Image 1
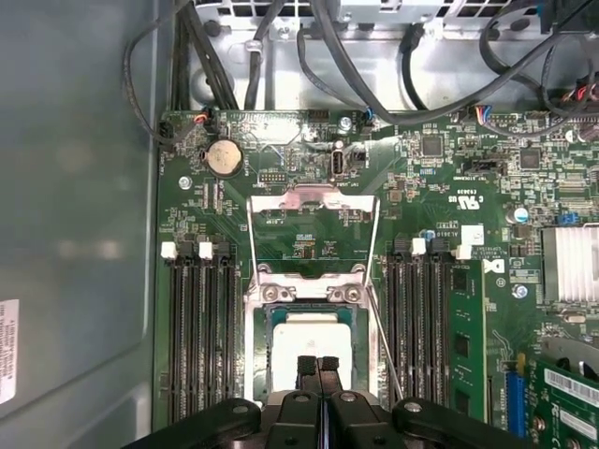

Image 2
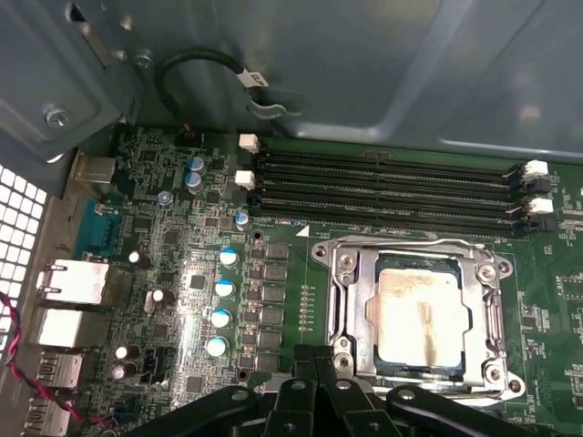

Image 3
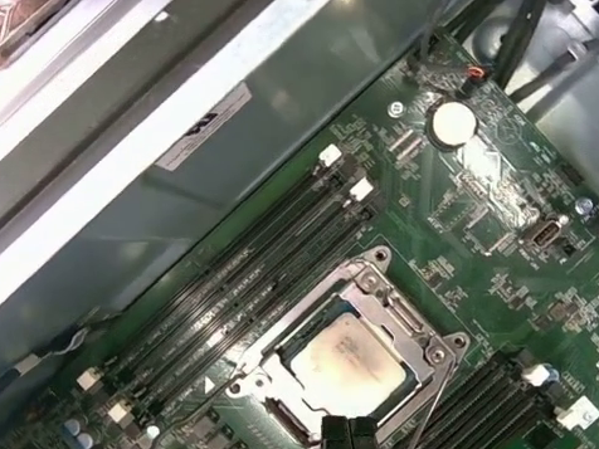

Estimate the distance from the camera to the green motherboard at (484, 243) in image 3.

about 23.4 centimetres

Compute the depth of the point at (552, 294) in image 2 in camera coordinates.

about 18.0 centimetres

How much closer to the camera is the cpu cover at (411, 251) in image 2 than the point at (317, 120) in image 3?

5.1 centimetres

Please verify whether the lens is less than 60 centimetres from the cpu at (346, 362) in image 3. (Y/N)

Y

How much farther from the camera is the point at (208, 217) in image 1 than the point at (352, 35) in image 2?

8.3 centimetres

